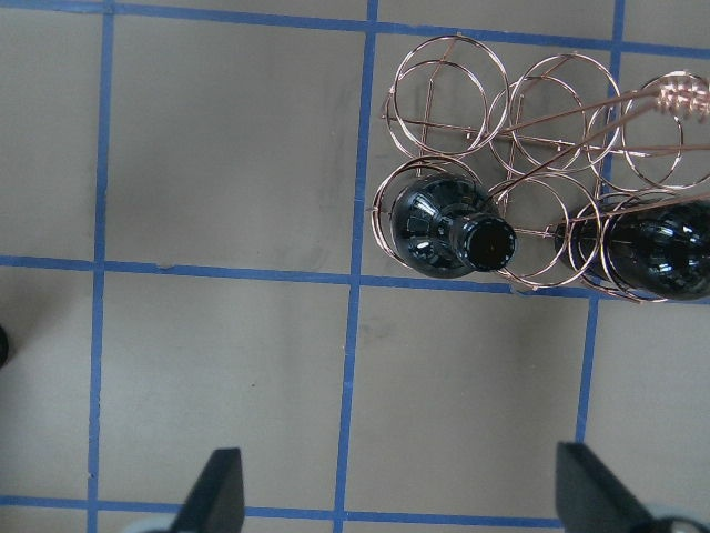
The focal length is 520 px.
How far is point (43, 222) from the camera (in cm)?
48.0
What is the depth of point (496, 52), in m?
0.479
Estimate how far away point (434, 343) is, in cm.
50.3
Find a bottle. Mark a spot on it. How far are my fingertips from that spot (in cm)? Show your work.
Where the fingertips would meet: at (395, 454), depth ≈ 16.0 cm
Bottle: at (457, 235), depth ≈ 25.6 cm
Ahead = object depth - fingertip depth = 25.6 - 16.0 = 9.6 cm
Right of the fingertips ≈ 3.8 cm
Down from the fingertips ≈ -7.4 cm
Distance = √(ahead² + right² + down²) = √(9.6² + 3.8² + (-7.4)²) = 12.7 cm
